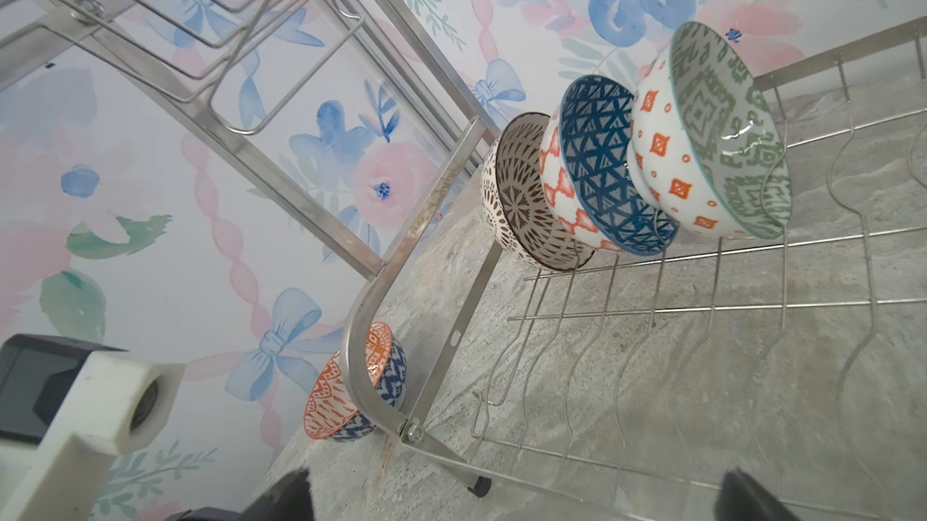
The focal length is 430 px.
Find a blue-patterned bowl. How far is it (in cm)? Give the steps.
Position in the image: (596, 104)
Opposite edges: (581, 77), (641, 255)
Size in pixels = √((641 − 581)² + (255 − 77)²) = 188 px
True size ≈ 11.2 cm
Distance from the camera = focal length × true size / size in pixels = 430 × 11.2 / 188 = 25.6 cm
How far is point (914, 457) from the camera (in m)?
0.187
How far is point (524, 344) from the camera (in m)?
0.375
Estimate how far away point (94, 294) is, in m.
0.451
